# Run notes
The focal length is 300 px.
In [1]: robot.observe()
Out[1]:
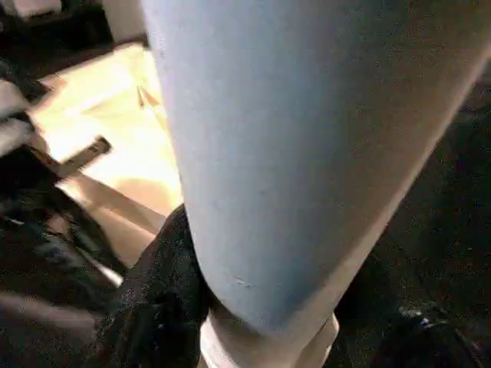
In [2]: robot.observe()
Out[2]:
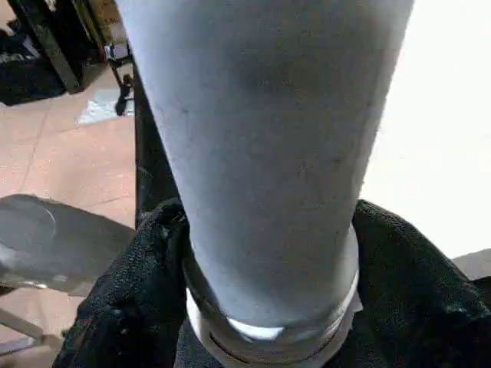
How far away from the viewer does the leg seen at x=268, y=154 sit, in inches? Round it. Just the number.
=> 2
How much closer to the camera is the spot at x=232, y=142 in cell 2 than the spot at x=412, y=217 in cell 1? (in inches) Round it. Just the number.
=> 9
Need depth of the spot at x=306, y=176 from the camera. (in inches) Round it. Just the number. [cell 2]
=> 2
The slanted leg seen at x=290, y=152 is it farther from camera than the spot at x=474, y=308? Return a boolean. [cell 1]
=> false
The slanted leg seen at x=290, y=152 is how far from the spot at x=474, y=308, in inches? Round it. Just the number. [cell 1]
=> 9
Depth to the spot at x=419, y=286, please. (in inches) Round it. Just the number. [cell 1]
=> 3
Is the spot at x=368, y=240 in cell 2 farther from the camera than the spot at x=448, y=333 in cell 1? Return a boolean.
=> true
